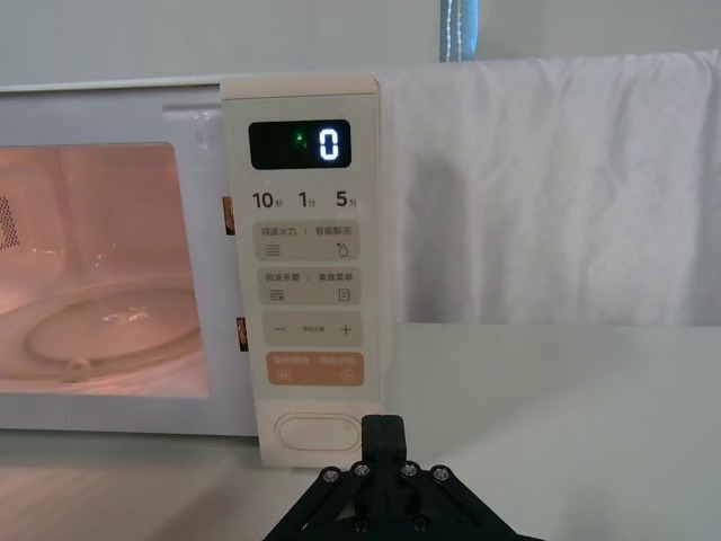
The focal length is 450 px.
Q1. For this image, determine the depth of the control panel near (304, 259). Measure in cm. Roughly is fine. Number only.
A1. 25

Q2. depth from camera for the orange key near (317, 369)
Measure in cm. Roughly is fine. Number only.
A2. 27

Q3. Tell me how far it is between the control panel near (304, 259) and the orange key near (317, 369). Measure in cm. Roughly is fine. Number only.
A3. 7

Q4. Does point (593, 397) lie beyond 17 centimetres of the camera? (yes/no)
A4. yes

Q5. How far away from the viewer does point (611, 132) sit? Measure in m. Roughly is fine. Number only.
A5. 0.52

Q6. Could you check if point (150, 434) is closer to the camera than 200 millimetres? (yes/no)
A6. no

